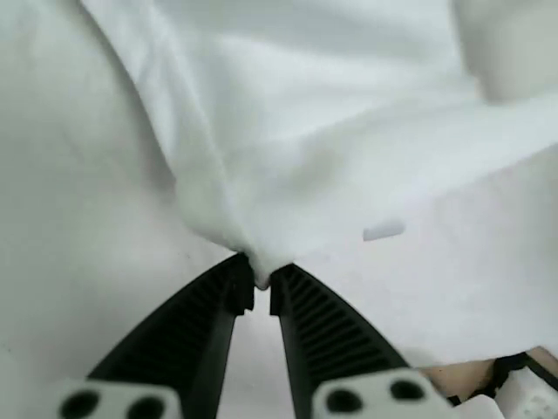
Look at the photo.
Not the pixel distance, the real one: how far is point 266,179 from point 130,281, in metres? They're about 0.084m apart.
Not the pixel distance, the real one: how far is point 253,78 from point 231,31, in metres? They're about 0.016m apart.
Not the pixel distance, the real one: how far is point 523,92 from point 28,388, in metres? They're about 0.275m apart.
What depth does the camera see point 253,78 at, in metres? Somewhere near 0.141m.
